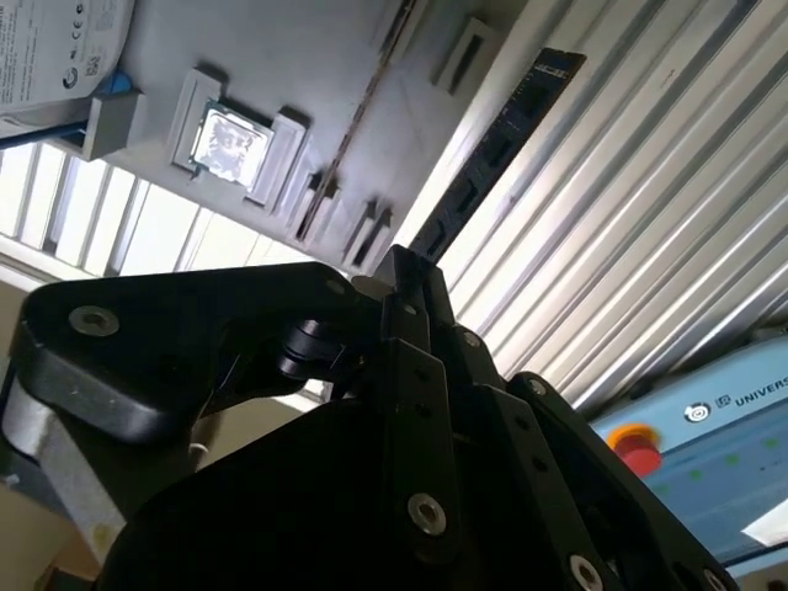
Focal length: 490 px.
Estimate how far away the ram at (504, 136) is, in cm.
13.9
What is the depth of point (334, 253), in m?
0.298
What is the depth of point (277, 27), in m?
0.241
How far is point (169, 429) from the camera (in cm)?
6.7
